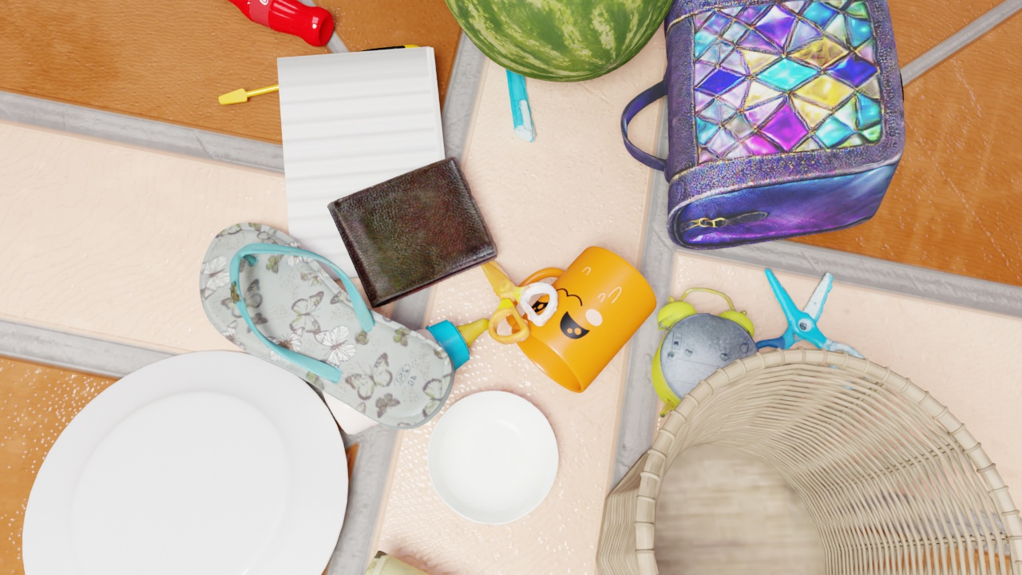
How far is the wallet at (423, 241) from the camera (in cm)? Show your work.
Endpoints: (348, 256), (475, 201)
Actual size ≈ 12.0 cm
Size in pixels = √((475 − 348)² + (256 − 201)²) = 138 px
Focal length ≈ 730 px
Distance = focal length × actual size / size in pixels = 730 × 12.0 / 138 = 63.5 cm
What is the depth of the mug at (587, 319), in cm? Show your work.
Endpoints: (621, 257), (531, 361)
Actual size ≈ 11.6 cm
Size in pixels = √((621 − 531)² + (361 − 257)²) = 138 px
Distance = focal length × actual size / size in pixels = 730 × 11.6 / 138 = 61.4 cm
